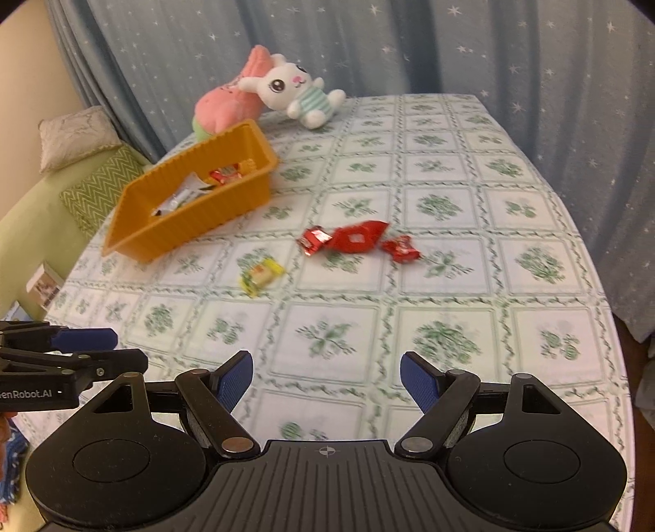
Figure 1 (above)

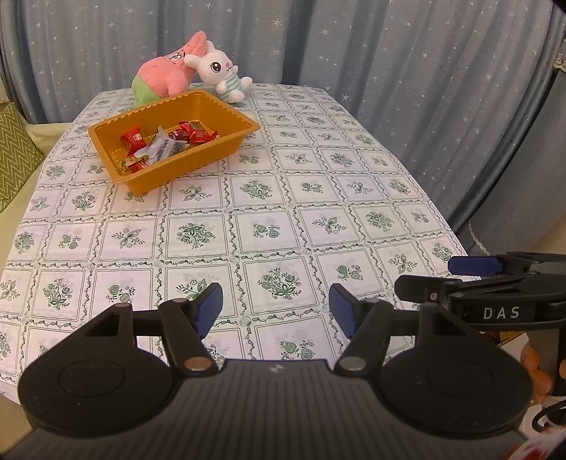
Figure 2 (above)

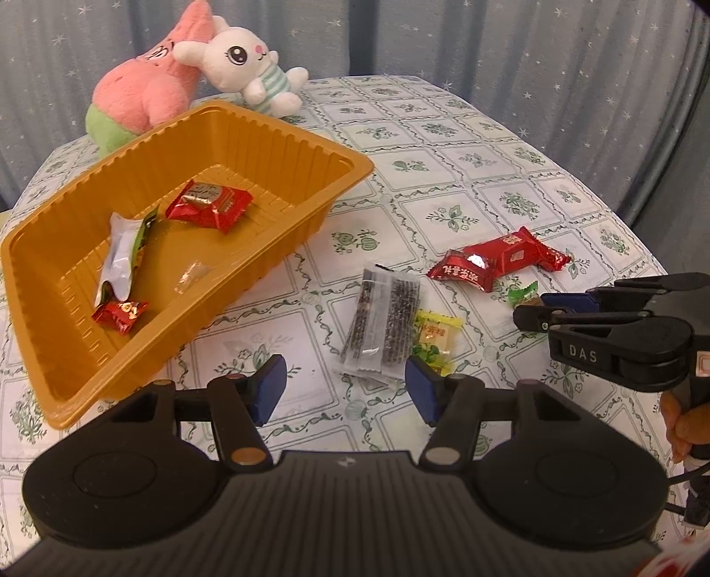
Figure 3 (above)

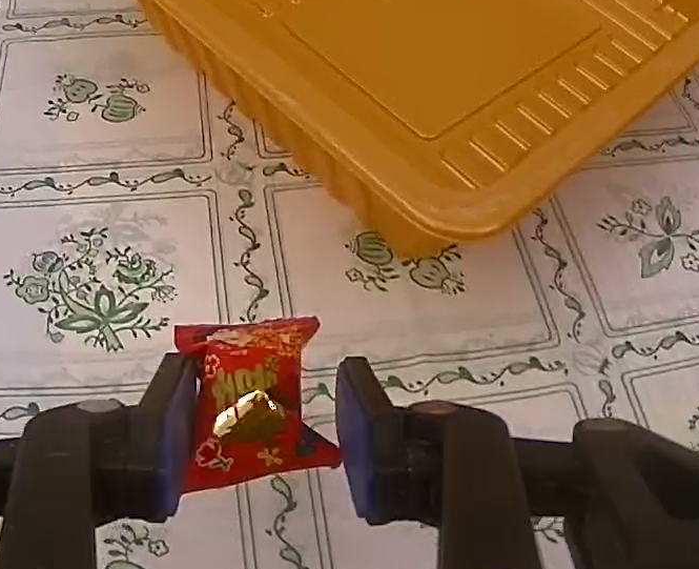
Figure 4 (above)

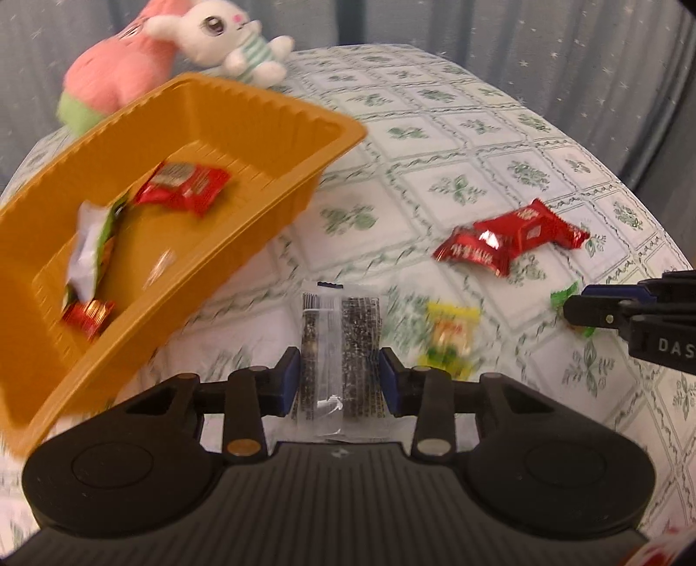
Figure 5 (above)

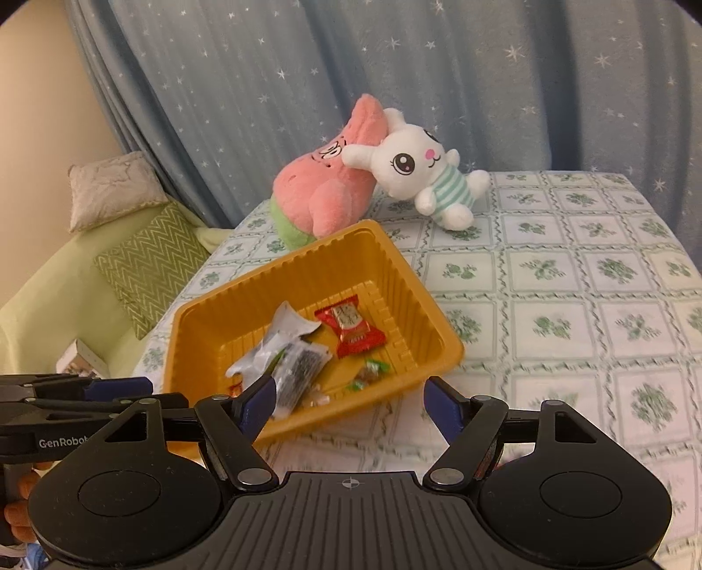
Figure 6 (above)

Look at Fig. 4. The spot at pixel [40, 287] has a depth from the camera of 23 cm.
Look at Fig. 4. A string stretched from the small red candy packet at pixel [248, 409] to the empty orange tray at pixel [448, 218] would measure 7 cm.
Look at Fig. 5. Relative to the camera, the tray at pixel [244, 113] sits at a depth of 23 cm.
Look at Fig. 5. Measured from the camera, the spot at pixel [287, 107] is 21 cm away.
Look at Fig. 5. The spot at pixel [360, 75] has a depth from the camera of 40 cm.
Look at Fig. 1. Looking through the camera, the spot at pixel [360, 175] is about 40 cm away.
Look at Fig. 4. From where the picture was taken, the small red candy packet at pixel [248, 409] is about 15 cm away.
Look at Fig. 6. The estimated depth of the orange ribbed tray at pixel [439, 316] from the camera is 25 cm.
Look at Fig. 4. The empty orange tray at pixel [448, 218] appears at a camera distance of 18 cm.
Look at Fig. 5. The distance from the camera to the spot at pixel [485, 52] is 60 cm.
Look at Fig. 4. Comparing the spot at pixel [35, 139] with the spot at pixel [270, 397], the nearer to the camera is the spot at pixel [270, 397].
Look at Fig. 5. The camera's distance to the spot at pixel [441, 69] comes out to 43 cm.
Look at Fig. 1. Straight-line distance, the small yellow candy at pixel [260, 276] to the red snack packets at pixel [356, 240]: 10 cm.
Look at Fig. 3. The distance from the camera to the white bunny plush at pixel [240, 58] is 33 cm.
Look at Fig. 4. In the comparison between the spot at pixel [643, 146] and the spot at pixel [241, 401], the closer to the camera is the spot at pixel [241, 401].
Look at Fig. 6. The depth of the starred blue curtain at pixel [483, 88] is 47 cm.
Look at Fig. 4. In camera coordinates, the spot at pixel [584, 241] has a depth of 27 cm.
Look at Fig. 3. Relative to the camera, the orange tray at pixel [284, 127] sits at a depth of 26 cm.
